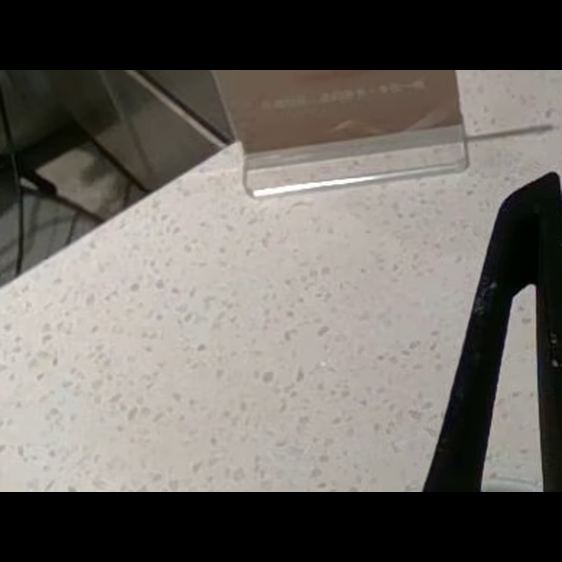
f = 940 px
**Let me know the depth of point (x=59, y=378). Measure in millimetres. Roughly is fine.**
387 millimetres

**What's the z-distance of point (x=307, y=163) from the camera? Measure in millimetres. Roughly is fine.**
428 millimetres

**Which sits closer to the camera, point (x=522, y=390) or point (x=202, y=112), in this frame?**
point (x=522, y=390)

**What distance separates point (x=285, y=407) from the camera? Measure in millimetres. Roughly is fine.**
352 millimetres

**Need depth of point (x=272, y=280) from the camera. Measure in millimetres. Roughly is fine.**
393 millimetres

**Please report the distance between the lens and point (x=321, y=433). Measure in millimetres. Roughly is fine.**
340 millimetres

